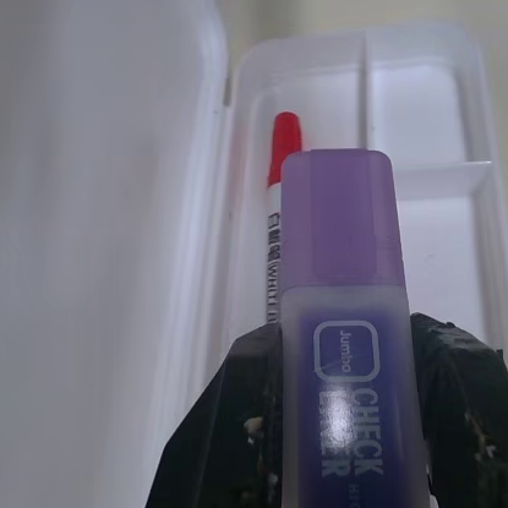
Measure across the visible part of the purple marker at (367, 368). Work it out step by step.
True size: about 2.2 cm
Endpoints: (284, 372), (413, 367)
Apparent size = sqrt((413 - 284)^2 + (372 - 367)^2) = 129 px
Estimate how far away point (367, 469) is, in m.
0.074
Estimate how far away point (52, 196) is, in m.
0.093
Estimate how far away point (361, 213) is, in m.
0.096
